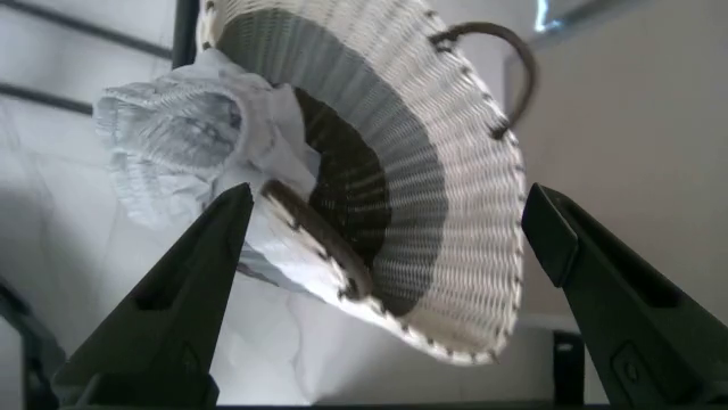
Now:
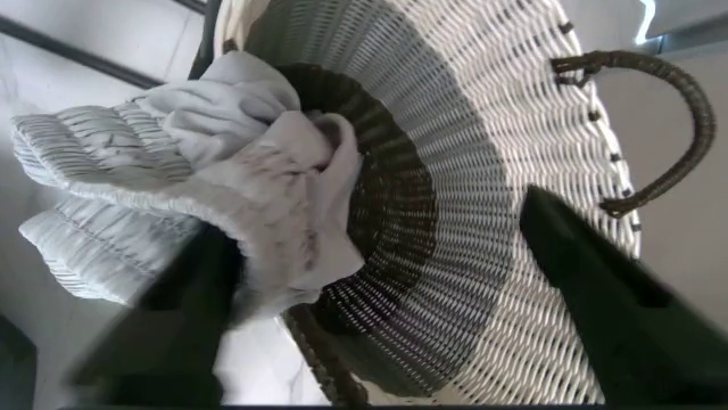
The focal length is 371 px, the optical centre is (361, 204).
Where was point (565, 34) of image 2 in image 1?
[431, 18]
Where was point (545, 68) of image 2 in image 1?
[427, 45]
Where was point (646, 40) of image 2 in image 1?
[544, 25]
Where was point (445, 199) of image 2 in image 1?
[391, 172]
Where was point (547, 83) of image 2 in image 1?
[431, 56]
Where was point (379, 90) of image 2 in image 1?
[321, 93]
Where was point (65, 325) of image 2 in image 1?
[84, 336]
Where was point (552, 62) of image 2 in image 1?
[429, 39]
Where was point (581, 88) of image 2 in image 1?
[451, 52]
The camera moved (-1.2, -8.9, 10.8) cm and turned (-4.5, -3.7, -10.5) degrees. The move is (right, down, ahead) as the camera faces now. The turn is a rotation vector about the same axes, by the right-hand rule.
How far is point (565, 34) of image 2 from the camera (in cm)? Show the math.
In image 1: (431, 18)
Lens distortion: small
Without the rotation = (431, 18) rotated by (4.5, 3.7, 10.5) degrees = (497, -4)
Parallax in x = 497 - 565 = -68 px
Pixels from centre = 497 - 361 = 136 px
Depth = (focal length · move right - pixels from centre · move ahead) / parallax = (371 · (-1.2) - 136 · 10.8) / (-68) = (-445.2 - 1468.8) / (-68) = -1914 / (-68) = 28.1 cm
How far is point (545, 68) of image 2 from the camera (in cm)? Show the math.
In image 1: (427, 45)
Lens distortion: small
Without the rotation = (427, 45) rotated by (4.5, 3.7, 10.5) degrees = (487, 24)
Parallax in x = 487 - 545 = -58 px
Pixels from centre = 487 - 361 = 126 px
Depth = (focal length · move right - pixels from centre · move ahead) / parallax = (371 · (-1.2) - 126 · 10.8) / (-58) = (-445.2 - 1360.8) / (-58) = -1806 / (-58) = 31.1 cm
